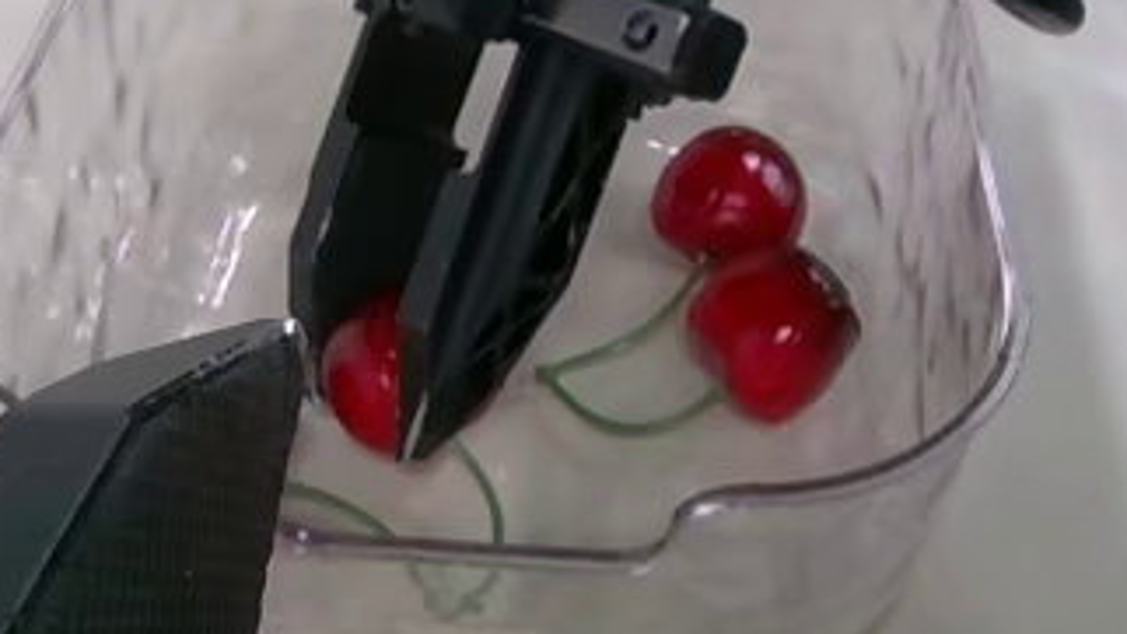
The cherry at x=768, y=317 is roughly 1 inch across.
